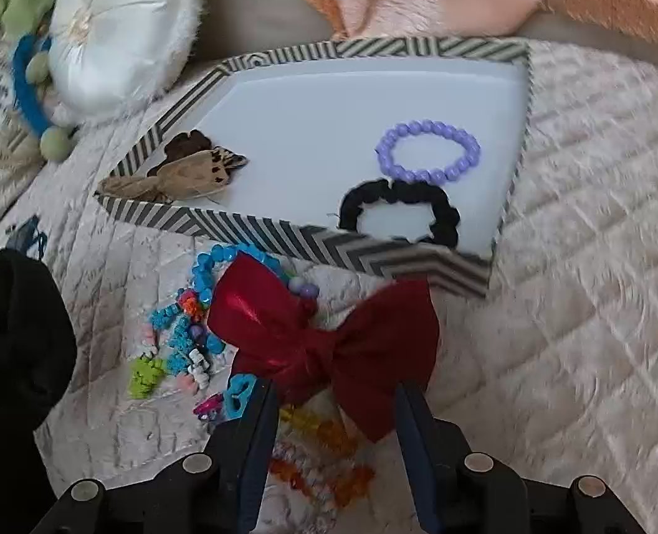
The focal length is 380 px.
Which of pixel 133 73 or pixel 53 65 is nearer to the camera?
pixel 133 73

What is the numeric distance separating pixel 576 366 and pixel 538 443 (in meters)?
0.039

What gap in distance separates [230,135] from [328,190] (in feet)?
0.483

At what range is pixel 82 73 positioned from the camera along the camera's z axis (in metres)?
0.465

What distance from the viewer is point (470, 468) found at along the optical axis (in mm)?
67

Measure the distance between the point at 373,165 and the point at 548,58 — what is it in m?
0.240

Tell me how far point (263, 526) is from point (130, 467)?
0.089 metres

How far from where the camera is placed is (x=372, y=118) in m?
0.285

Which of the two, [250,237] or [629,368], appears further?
[250,237]

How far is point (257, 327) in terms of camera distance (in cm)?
17.2

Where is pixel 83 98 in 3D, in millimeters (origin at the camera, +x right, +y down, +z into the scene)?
(-400, -285, 492)

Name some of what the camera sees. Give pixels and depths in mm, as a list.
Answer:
- red bow (327, 343): 158 mm

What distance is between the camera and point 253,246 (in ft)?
0.752

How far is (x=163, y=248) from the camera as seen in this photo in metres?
0.272

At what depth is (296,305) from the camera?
16.8cm

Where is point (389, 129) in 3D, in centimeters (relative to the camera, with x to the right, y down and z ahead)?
(4.5, -10.3, 27.0)

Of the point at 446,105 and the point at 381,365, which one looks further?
the point at 446,105

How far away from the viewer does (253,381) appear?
0.536 feet
